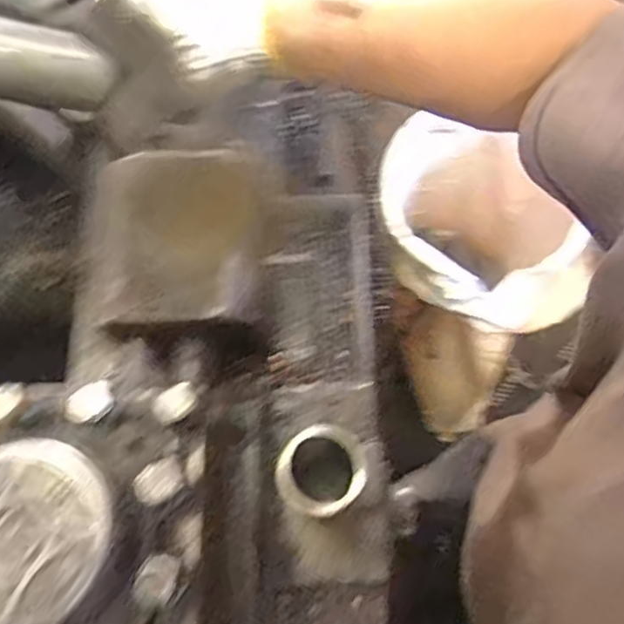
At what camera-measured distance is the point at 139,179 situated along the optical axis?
20.03 inches

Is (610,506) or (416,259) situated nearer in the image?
(610,506)

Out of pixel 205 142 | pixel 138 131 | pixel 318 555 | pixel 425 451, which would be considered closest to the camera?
pixel 138 131

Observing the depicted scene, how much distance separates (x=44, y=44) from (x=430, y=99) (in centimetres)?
22.9

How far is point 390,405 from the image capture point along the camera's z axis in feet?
4.76

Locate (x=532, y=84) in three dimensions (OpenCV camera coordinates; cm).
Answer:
(13.6, -14.0, 41.2)

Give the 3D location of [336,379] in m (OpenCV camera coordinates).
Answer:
(0.021, 0.055, 0.566)

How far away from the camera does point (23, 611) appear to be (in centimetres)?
32.0

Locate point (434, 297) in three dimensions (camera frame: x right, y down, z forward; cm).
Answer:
(17.8, -2.1, 99.1)

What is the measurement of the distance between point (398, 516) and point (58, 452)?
274mm

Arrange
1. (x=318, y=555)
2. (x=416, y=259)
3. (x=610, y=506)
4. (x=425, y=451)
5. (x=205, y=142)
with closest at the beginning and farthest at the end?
(x=610, y=506)
(x=318, y=555)
(x=205, y=142)
(x=416, y=259)
(x=425, y=451)

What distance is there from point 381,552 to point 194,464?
203 mm

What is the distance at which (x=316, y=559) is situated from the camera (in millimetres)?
515

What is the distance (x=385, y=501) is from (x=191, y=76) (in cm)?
32.9

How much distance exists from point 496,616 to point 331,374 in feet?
0.72

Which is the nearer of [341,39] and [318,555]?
[341,39]

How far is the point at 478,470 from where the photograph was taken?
657 mm

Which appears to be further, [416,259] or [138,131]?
[416,259]

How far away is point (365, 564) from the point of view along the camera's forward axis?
1.694ft

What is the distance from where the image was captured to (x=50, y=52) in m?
0.38

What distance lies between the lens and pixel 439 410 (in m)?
1.34

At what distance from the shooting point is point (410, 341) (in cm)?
131.3

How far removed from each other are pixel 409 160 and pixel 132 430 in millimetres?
1000
